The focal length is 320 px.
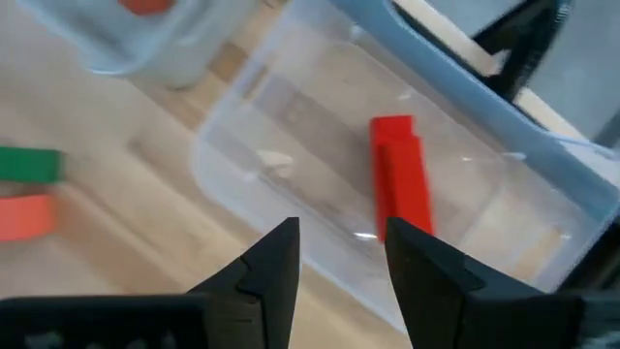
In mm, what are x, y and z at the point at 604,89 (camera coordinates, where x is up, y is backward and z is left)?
(66, -238, -222)

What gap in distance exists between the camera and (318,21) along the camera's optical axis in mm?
235

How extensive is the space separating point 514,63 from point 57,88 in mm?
328

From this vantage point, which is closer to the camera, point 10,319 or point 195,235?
point 10,319

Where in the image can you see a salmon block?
(146, 7)

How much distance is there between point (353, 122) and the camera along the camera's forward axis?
0.242m

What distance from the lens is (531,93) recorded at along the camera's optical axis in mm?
239

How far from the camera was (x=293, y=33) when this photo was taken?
0.774 feet

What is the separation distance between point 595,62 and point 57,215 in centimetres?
43.0

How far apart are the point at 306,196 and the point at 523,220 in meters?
0.174

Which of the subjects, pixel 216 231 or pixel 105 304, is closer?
pixel 105 304

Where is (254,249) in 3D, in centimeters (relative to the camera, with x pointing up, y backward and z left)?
(-1.9, -8.0, 1.5)

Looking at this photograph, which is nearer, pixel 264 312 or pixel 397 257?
pixel 264 312

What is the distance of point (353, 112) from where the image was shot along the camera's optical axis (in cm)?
24.1

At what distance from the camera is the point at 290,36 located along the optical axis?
0.774 feet

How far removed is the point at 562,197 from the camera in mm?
246

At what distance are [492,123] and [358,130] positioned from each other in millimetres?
95

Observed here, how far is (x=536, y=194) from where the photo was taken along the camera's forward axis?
246 millimetres

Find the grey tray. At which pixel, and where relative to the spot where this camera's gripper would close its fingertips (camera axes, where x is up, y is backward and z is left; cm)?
(154, 53), offset (8.0, -4.8, 9.1)
